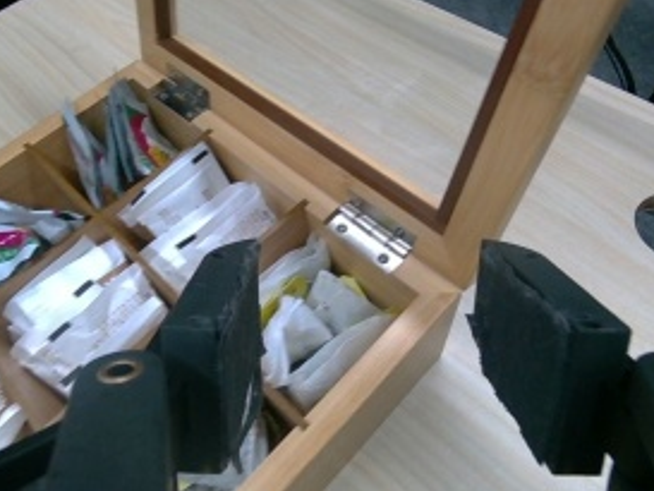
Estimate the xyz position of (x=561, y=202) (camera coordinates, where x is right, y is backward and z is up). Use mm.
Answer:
(143, -319, 26)

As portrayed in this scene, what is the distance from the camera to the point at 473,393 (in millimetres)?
262

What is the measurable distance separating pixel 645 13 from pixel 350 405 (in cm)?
156.9

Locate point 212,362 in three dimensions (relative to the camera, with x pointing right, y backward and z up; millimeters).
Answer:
(-16, -71, -16)

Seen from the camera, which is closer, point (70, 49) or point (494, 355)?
point (494, 355)

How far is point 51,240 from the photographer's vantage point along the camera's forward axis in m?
0.24

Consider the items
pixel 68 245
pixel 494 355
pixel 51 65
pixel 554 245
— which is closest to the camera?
pixel 494 355

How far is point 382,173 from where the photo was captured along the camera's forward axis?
224 millimetres

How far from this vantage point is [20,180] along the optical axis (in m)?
0.28

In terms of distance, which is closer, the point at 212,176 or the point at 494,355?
the point at 494,355

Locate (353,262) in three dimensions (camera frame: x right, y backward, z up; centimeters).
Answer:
(1.2, -23.6, -0.8)

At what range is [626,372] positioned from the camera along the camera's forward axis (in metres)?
0.07

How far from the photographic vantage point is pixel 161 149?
28.4cm

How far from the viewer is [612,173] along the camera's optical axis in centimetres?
32.7

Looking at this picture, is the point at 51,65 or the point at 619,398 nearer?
the point at 619,398

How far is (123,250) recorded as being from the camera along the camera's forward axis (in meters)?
0.24

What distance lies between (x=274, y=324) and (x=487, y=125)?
0.358 ft

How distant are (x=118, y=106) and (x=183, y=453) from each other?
244mm

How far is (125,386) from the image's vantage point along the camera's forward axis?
0.212 feet

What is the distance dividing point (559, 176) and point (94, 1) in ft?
1.38

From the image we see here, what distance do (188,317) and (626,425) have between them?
0.198 feet

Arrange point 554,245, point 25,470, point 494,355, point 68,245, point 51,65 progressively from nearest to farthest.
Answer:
point 25,470
point 494,355
point 68,245
point 554,245
point 51,65
